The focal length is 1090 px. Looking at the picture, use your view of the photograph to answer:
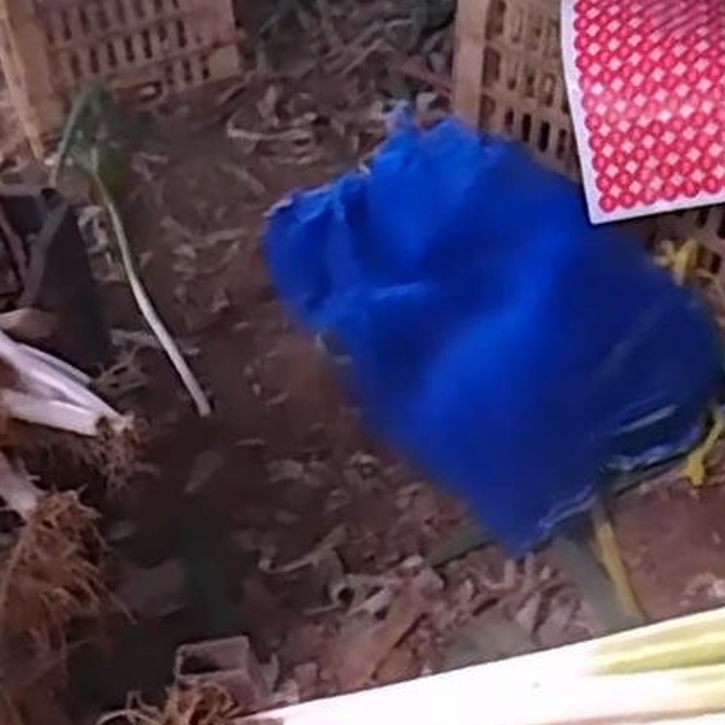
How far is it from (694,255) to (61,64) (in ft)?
2.890

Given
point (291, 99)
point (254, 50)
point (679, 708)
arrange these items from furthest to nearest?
1. point (254, 50)
2. point (291, 99)
3. point (679, 708)

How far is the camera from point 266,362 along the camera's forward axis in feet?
4.141

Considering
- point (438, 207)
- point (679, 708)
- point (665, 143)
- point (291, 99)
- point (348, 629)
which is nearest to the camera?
point (679, 708)

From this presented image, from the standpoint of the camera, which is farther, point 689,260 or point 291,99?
point 291,99

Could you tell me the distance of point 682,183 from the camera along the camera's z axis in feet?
3.643

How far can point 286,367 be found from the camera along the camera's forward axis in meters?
1.251

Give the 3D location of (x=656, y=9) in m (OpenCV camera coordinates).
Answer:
(0.302, -0.363, 1.135)

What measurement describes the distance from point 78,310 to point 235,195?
0.453 m

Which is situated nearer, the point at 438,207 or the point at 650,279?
the point at 650,279

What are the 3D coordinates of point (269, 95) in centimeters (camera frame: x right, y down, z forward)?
(-13.4, -38.4, 155.1)

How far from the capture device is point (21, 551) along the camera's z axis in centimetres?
72.7

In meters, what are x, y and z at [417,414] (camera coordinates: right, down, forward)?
(0.057, 0.054, 1.158)

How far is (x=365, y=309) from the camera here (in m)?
1.195

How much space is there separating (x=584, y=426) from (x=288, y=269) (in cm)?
39.4

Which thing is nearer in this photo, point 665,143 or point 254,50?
point 665,143

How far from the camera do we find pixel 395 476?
1.142 m

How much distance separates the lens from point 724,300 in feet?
3.958

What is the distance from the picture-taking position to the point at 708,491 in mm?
1061

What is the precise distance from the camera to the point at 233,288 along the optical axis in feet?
4.439

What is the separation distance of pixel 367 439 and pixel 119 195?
566 millimetres

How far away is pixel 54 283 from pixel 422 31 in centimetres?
86.9

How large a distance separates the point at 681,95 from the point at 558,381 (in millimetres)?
304
